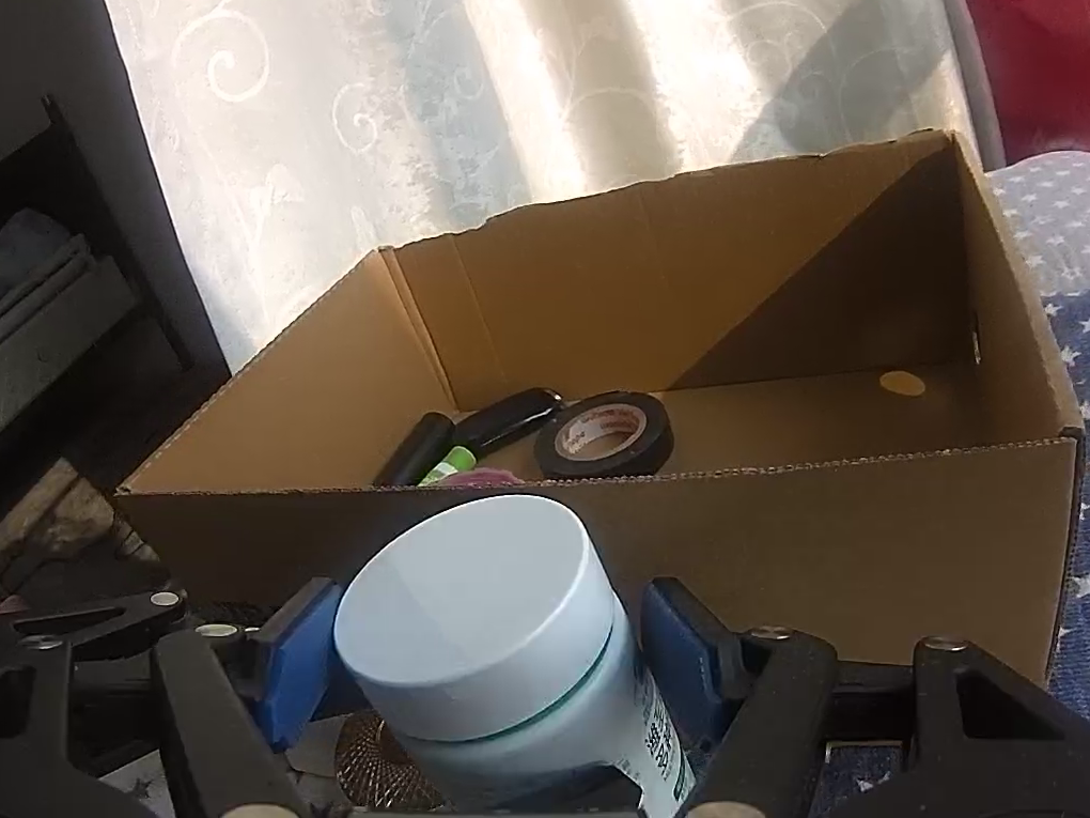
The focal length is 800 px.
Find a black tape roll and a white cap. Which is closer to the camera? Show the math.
Black tape roll: at (609, 433), depth ≈ 38.5 cm
White cap: at (479, 617), depth ≈ 10.5 cm
Comparison: 10.5 < 38.5
Answer: white cap
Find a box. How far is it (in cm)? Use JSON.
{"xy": [847, 511], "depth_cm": 15.5}
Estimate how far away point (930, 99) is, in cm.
96.4
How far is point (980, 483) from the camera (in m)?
0.138
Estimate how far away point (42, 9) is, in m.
1.867
